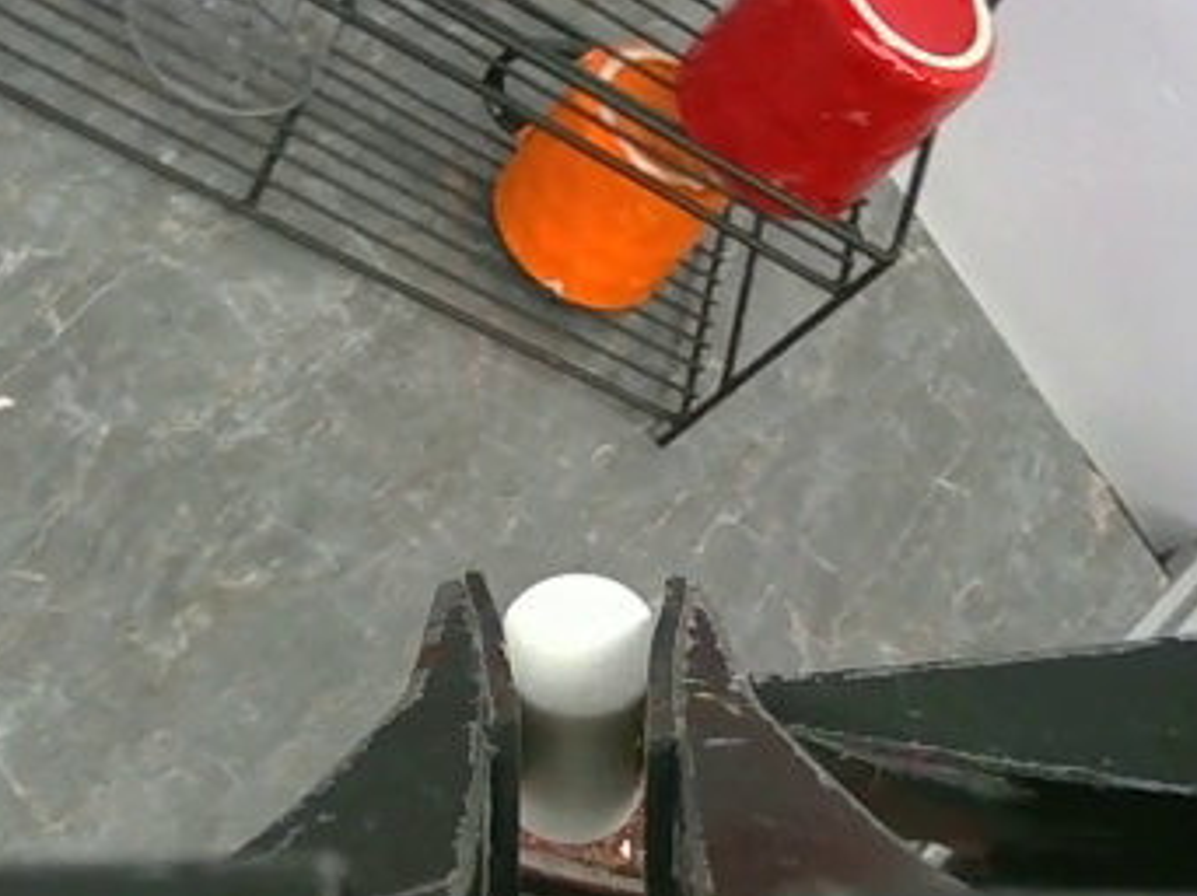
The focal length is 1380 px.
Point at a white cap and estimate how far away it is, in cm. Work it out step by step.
Location: (582, 659)
Edges: (579, 575), (579, 845)
Size in the image = 845 - 575 = 270 px
Physical size ≈ 3.0 cm
Depth = focal length * physical size / size in the image = 1380 * 3.0 / 270 = 15.3 cm
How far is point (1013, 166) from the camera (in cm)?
79.2
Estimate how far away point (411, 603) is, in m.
0.543
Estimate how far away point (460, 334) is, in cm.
60.3
